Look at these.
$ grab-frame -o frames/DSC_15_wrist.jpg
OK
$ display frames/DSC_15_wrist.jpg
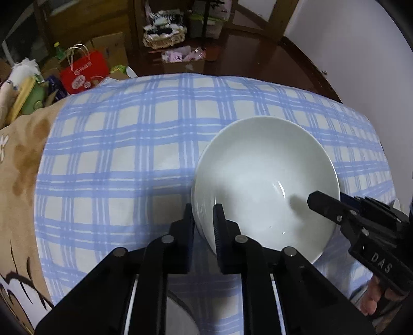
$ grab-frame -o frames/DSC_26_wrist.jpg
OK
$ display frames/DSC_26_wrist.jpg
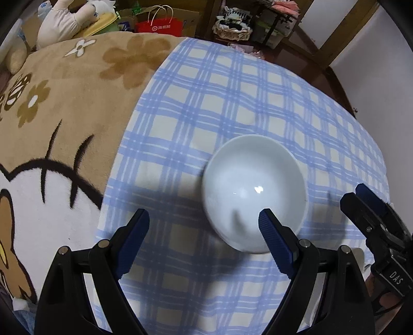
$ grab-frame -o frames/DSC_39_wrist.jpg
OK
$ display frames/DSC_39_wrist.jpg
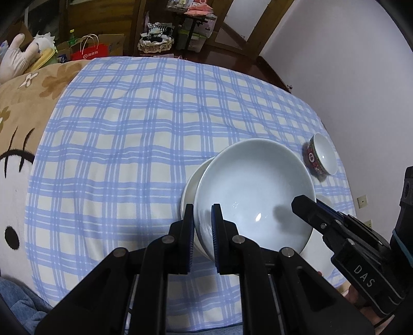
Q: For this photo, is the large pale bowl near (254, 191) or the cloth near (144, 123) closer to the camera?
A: large pale bowl
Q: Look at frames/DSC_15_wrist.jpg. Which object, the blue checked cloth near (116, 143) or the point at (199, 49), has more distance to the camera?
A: point at (199, 49)
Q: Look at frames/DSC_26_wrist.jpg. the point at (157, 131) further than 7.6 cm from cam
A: Yes.
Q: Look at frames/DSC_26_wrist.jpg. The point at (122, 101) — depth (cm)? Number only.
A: 18.1
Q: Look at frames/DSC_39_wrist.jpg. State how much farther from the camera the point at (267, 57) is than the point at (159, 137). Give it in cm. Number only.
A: 138.3
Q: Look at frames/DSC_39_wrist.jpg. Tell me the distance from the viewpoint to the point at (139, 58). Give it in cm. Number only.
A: 33.0
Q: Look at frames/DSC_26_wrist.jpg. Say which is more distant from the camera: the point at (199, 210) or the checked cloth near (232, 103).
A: checked cloth near (232, 103)
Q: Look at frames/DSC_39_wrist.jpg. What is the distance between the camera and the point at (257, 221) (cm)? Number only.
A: 15.0
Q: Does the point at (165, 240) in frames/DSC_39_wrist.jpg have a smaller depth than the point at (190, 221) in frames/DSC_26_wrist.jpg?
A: Yes.
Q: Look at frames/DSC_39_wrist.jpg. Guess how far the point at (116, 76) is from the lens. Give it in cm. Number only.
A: 27.9
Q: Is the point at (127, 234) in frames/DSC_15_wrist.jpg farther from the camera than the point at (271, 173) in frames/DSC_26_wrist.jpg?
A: No.
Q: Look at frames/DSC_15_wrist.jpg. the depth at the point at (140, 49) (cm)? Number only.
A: 76.0
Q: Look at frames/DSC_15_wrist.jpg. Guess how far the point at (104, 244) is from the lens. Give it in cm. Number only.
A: 12.5
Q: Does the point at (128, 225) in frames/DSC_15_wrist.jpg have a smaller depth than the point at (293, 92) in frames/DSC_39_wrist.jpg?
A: Yes.
